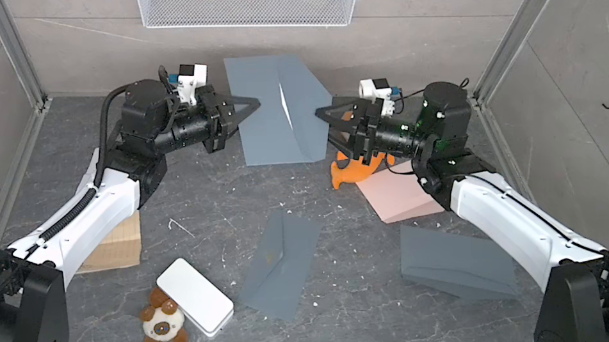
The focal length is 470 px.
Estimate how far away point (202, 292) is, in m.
0.849
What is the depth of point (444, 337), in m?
0.848
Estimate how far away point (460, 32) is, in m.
1.131
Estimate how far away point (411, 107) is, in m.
1.213
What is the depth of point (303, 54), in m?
1.172
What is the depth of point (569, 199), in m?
0.979
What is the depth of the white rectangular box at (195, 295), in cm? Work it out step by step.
True size ~ 15.5 cm
Endpoints: (165, 265), (225, 325)
Size in the image = sqrt((225 - 165)**2 + (325 - 265)**2) = 85 px
Distance = focal length * true size / size in the image = 470 * 15.5 / 85 = 85.7 cm
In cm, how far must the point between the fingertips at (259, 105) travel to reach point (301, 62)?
11.8
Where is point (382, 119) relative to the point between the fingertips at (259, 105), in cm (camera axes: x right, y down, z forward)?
19.2, 2.4, -3.1
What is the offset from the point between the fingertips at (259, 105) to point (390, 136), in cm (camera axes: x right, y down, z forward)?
19.9, 5.1, -4.7
